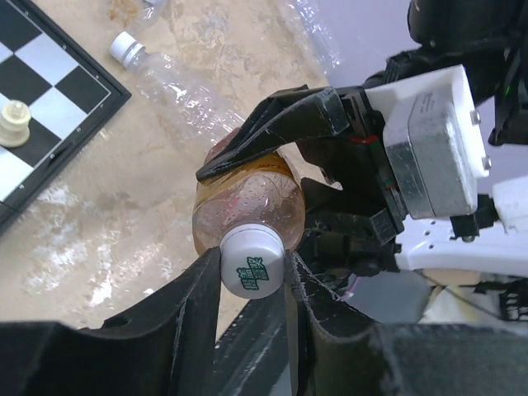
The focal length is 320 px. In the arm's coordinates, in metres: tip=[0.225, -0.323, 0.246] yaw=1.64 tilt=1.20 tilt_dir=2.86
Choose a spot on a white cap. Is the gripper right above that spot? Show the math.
White cap: at (252, 247)
Spot straight below the gripper: (251, 253)
Error right in the picture: about -0.010 m
Error up in the picture: about 0.002 m
Picture right, in the arm's axes = (cos(yaw), sin(yaw)) = (cos(1.64), sin(1.64)) = (-0.069, 0.998)
Picture up, in the arm's axes = (-sin(yaw), cos(yaw)) = (-0.998, -0.069)
Move = error right * picture right + error up * picture up = -0.010 * (-0.069, 0.998) + 0.002 * (-0.998, -0.069) = (-0.001, -0.010) m
New position = tip + move = (0.225, -0.323) + (-0.001, -0.010) = (0.224, -0.333) m
Distance to move = sqrt((-0.001)^2 + (-0.010)^2) = 0.010 m
Lined up (within 0.02 m)? 0.010 < 0.02, so yes
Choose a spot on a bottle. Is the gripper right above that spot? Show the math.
Bottle: at (248, 214)
Spot straight below the gripper: (251, 253)
Error right in the picture: about 0.006 m
Error up in the picture: about 0.021 m
Picture right, in the arm's axes = (cos(yaw), sin(yaw)) = (cos(1.64), sin(1.64)) = (-0.069, 0.998)
Picture up, in the arm's axes = (-sin(yaw), cos(yaw)) = (-0.998, -0.069)
Move = error right * picture right + error up * picture up = 0.006 * (-0.069, 0.998) + 0.021 * (-0.998, -0.069) = (-0.021, 0.005) m
New position = tip + move = (0.225, -0.323) + (-0.021, 0.005) = (0.204, -0.318) m
Distance to move = sqrt((-0.021)^2 + 0.005^2) = 0.022 m
Lined up (within 0.02 m)? 0.022 >= 0.02, so no
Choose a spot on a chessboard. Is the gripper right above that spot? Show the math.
Chessboard: at (48, 73)
Spot straight below the gripper: (251, 253)
Error right in the picture: about -0.070 m
Error up in the picture: about 0.167 m
Picture right, in the arm's axes = (cos(yaw), sin(yaw)) = (cos(1.64), sin(1.64)) = (-0.069, 0.998)
Picture up, in the arm's axes = (-sin(yaw), cos(yaw)) = (-0.998, -0.069)
Move = error right * picture right + error up * picture up = -0.070 * (-0.069, 0.998) + 0.167 * (-0.998, -0.069) = (-0.162, -0.081) m
New position = tip + move = (0.225, -0.323) + (-0.162, -0.081) = (0.063, -0.404) m
Distance to move = sqrt((-0.162)^2 + (-0.081)^2) = 0.181 m
Lined up (within 0.02 m)? 0.181 >= 0.02, so no
